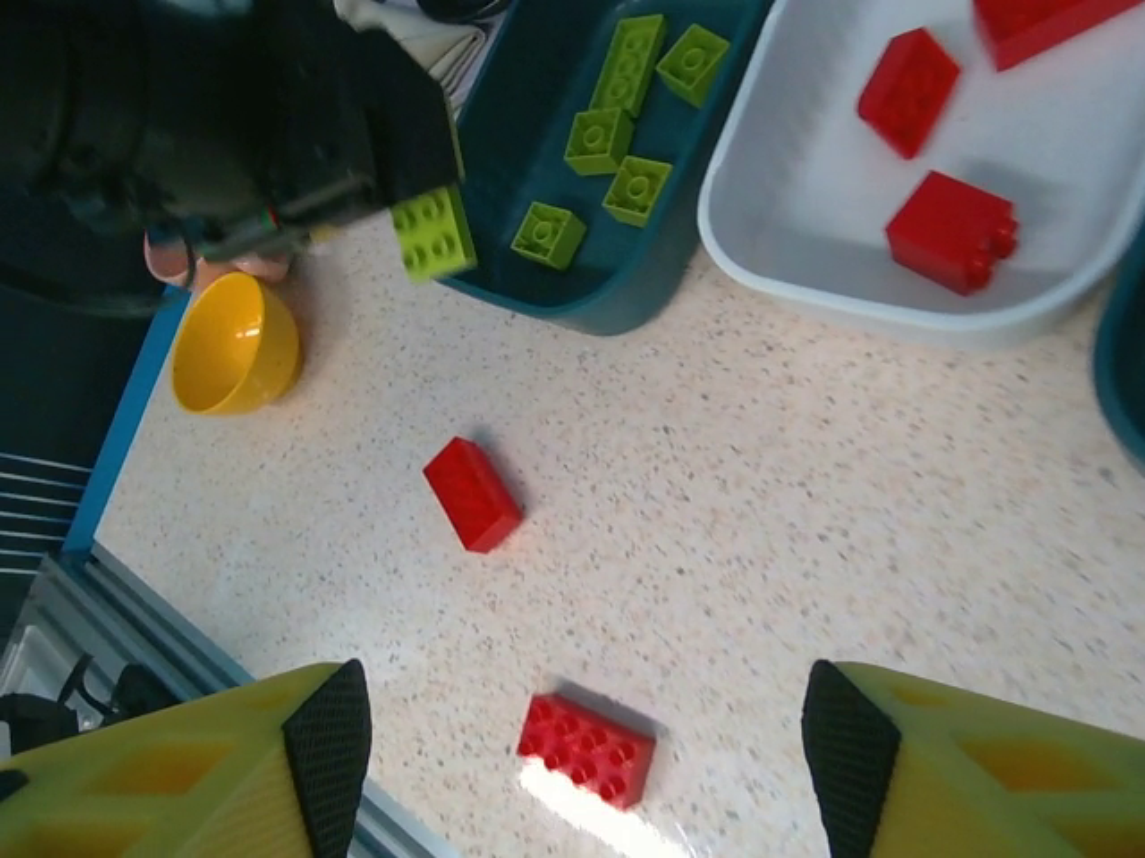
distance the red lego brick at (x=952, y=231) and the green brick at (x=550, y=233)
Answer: 212 millimeters
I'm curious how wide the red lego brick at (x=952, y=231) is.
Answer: 49 millimeters
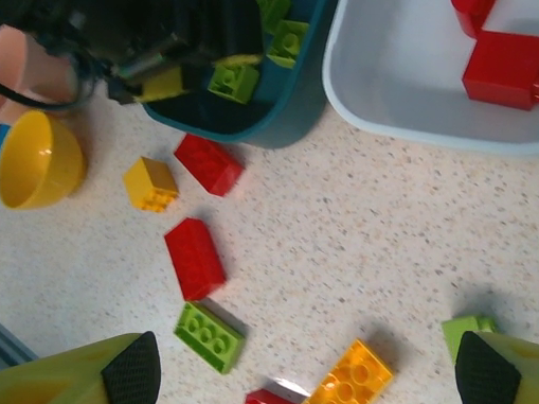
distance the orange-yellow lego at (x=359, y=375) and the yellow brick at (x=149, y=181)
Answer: 243 millimeters
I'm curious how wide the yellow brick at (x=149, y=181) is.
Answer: 48 millimeters
